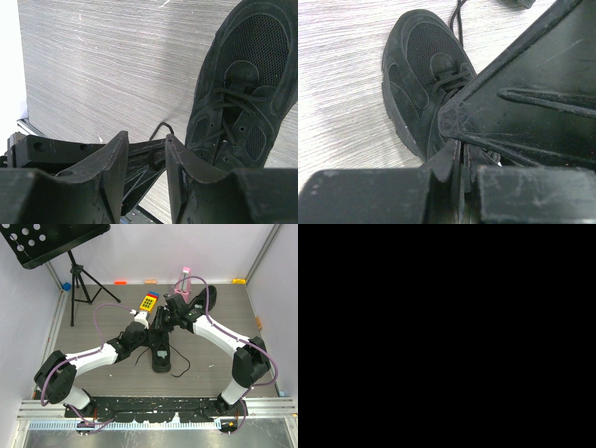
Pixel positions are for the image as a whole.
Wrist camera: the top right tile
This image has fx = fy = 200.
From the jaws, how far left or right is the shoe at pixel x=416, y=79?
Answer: Left: 4.3 centimetres
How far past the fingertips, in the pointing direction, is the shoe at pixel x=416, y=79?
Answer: 6.9 centimetres
